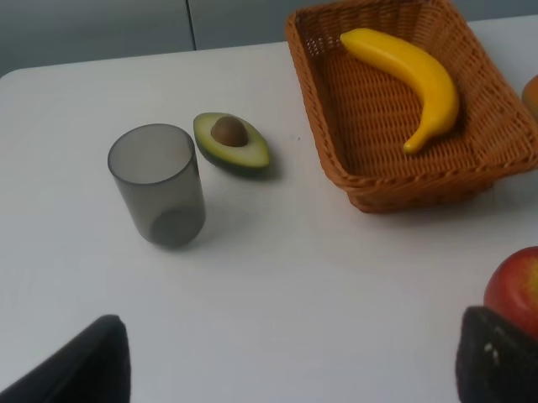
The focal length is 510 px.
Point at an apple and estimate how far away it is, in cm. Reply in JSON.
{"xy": [518, 288], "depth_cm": 36.5}
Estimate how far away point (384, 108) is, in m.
0.568
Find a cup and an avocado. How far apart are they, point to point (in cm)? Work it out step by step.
Cup: pixel (160, 185), depth ≈ 39.5 cm
Avocado: pixel (232, 143), depth ≈ 50.9 cm
Gap across the image ≈ 6.6 cm
Depth gap = 50.9 - 39.5 = 11.4 cm
Total distance = √(gap across the image² + depth gap²) = √(6.6² + 11.4²) = 13.2 cm
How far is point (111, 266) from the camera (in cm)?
46.1
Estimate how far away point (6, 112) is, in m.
0.604
